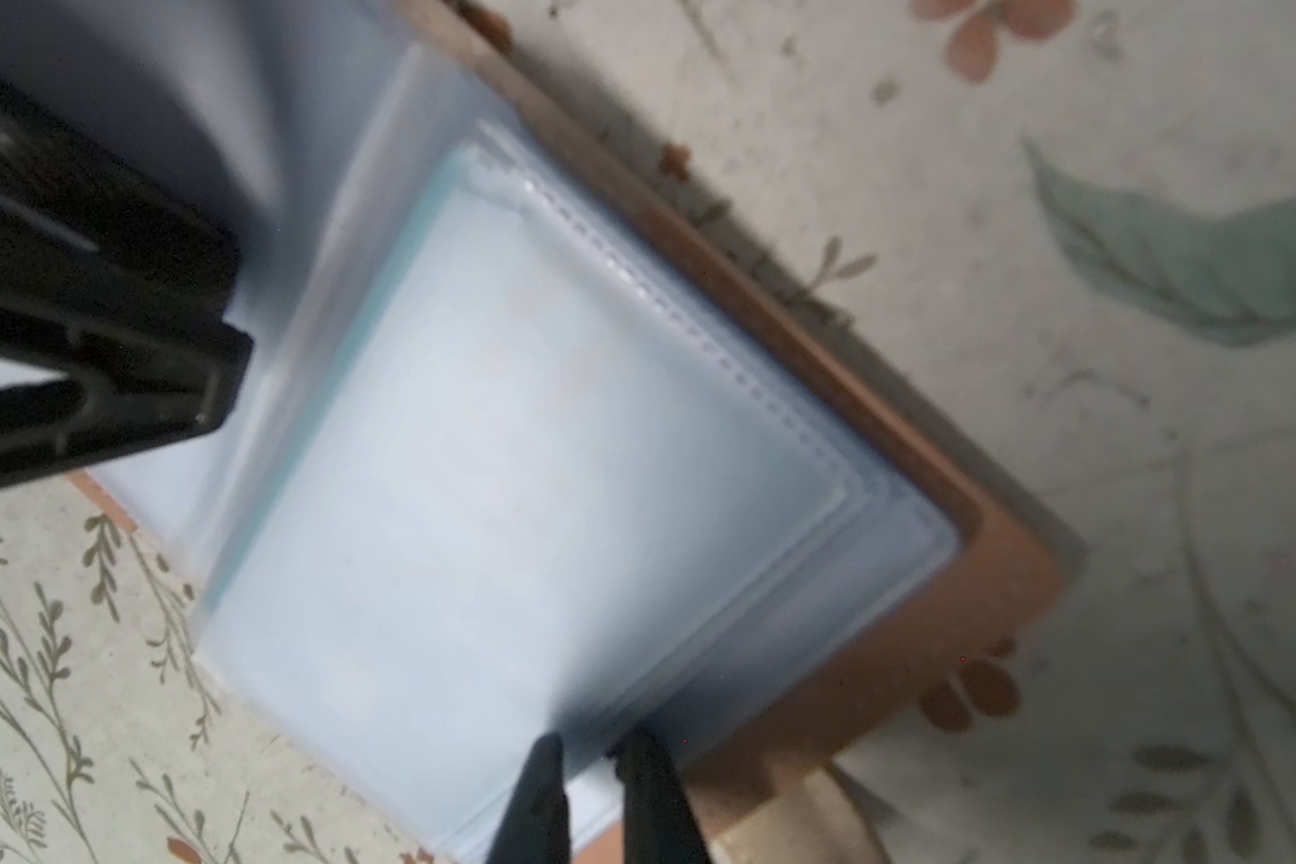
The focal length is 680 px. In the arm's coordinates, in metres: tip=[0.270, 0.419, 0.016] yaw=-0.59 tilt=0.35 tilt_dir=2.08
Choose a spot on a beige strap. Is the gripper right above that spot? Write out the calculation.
Beige strap: at (807, 854)
Where the gripper would land: (614, 768)
Error right in the picture ≈ 0.027 m
Error up in the picture ≈ -0.006 m
Picture right, in the arm's axes = (cos(yaw), sin(yaw)) = (cos(-0.59), sin(-0.59)) = (0.831, -0.556)
Picture up, in the arm's axes = (-sin(yaw), cos(yaw)) = (0.556, 0.831)
Move = error right × picture right + error up × picture up = 0.027 × (0.831, -0.556) + (-0.006) × (0.556, 0.831) = (0.019, -0.020) m
Goal = tip + move = (0.270, 0.419) + (0.019, -0.020) = (0.289, 0.399) m
Length of the move = √(0.019² + (-0.020)²) = 0.028 m
Lined up (within 0.02 m)? 0.028 ≥ 0.02, so no
